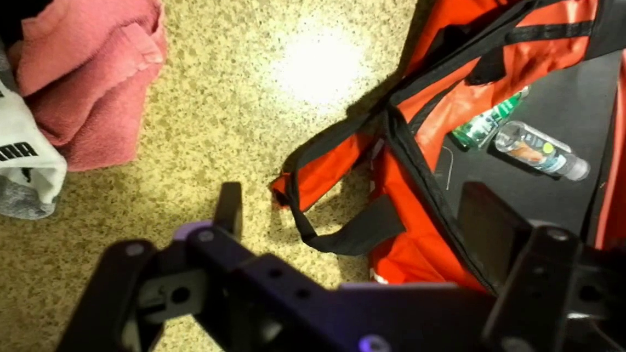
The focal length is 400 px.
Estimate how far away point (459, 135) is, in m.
0.41
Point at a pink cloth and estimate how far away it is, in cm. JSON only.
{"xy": [89, 55], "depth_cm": 31.6}
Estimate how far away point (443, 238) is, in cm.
32.5
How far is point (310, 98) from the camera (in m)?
0.40
